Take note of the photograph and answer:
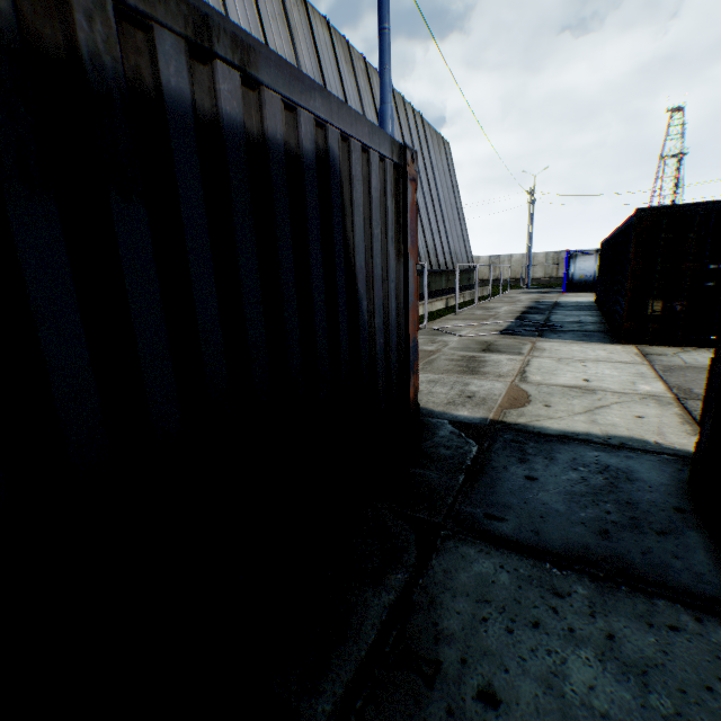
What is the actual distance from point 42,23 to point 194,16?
0.63 m

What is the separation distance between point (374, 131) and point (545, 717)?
3669 millimetres

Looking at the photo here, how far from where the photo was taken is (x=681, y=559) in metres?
2.29

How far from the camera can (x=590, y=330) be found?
1051 centimetres

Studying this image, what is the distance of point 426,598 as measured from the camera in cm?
209

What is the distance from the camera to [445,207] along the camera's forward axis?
24.0 meters

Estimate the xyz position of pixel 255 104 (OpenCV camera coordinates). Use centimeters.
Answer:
(-55, -133, 187)

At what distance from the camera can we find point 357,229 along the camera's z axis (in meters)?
2.80

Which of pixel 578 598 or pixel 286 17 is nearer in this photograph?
pixel 578 598

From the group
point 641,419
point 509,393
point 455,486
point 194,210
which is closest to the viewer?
point 194,210

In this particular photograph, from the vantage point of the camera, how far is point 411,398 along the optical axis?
3936mm

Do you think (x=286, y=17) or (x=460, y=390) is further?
(x=286, y=17)

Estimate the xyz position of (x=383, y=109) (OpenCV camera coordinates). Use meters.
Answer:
(0.46, -4.95, 7.12)

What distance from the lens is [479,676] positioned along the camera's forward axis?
5.50 ft

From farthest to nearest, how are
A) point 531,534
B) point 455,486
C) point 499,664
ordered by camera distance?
1. point 455,486
2. point 531,534
3. point 499,664

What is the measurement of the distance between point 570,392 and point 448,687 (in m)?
4.77

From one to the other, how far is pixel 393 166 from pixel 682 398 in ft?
16.5

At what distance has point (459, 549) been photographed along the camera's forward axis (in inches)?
96.5

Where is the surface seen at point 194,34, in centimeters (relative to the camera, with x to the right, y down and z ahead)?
(-70, -138, 152)

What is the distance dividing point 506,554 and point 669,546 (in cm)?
109

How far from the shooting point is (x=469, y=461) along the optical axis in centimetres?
358

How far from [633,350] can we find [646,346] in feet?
2.23

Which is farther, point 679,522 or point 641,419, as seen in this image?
point 641,419
